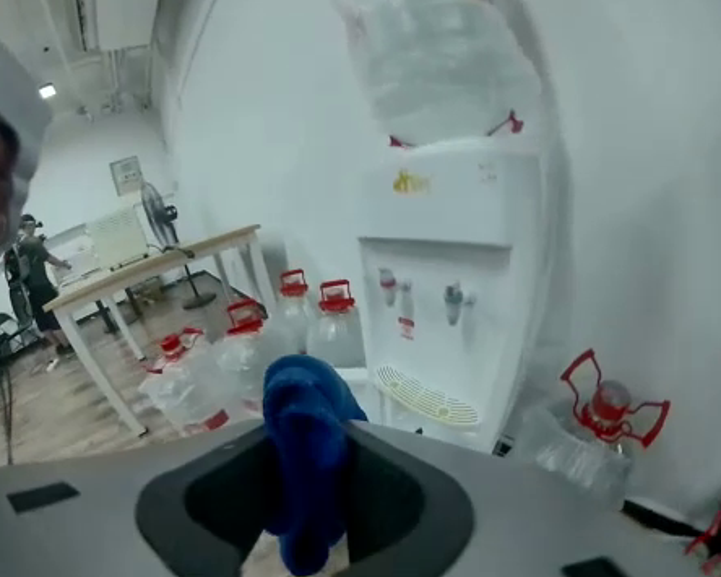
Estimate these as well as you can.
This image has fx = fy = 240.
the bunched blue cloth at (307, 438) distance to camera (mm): 82
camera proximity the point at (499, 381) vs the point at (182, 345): point at (499, 381)
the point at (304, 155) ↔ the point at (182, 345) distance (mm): 832
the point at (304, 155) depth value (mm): 875
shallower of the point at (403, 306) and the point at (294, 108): point at (403, 306)
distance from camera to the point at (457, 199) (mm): 284
